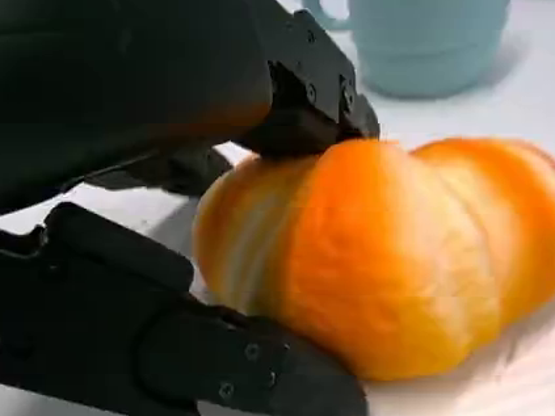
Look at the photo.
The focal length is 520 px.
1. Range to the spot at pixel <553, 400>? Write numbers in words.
Eleven centimetres
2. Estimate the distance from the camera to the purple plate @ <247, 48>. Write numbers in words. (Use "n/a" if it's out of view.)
n/a
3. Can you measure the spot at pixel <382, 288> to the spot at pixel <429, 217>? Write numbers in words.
Two centimetres
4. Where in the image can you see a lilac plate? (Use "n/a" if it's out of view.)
n/a
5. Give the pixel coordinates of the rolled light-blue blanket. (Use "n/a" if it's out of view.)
n/a
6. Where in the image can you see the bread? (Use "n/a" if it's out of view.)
<391, 251>
